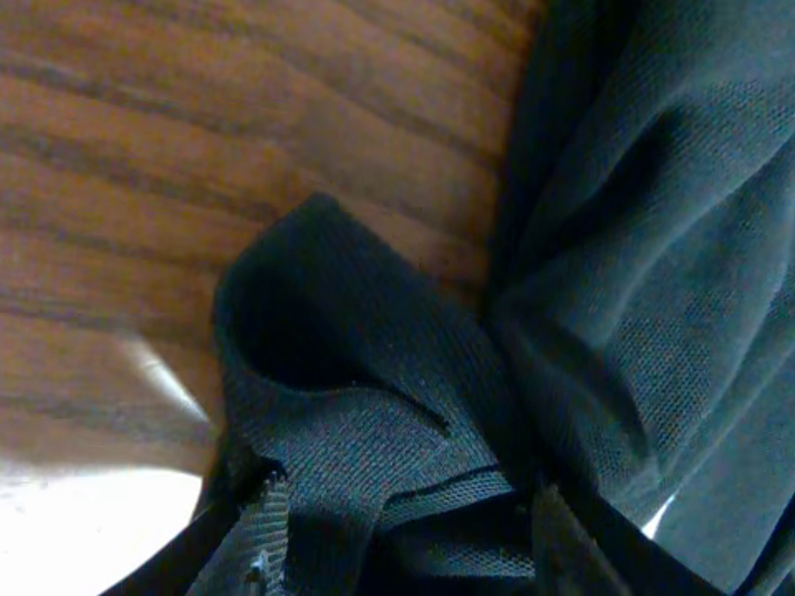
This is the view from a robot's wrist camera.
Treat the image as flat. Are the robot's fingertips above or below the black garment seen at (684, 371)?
below
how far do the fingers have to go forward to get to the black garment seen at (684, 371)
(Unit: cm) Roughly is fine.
2 cm
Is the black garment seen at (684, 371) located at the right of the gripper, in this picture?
yes
